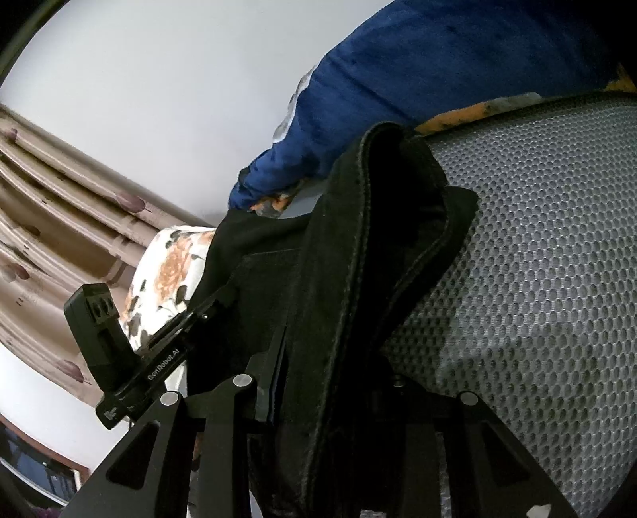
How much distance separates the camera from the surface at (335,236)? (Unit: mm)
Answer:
approx. 82 millimeters
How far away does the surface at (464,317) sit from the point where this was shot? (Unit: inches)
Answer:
approx. 4.3 inches
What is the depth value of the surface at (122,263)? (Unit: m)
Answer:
approx. 0.769 meters
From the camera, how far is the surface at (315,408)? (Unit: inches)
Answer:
approx. 2.5 inches
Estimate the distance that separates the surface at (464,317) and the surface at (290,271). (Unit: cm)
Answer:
approx. 12.7 centimeters
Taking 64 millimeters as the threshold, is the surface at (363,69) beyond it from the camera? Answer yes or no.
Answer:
yes
